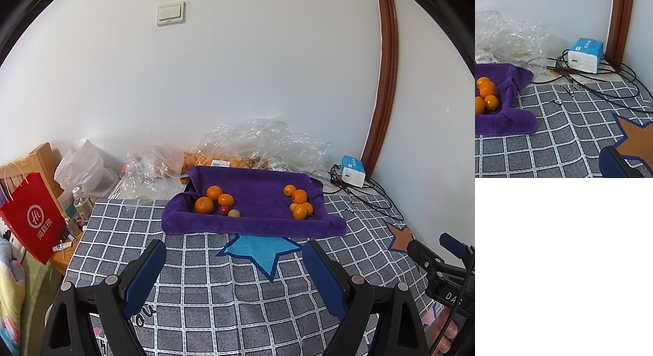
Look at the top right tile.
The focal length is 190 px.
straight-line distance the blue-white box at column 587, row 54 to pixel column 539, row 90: 183 mm
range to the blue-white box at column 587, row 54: 542 mm
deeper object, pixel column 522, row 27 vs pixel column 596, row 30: Pixel column 596, row 30
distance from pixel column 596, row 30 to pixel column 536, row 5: 241 mm
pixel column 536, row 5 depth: 576 mm
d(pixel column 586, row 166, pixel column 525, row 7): 499 mm
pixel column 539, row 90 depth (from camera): 457 mm
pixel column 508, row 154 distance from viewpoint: 300 mm
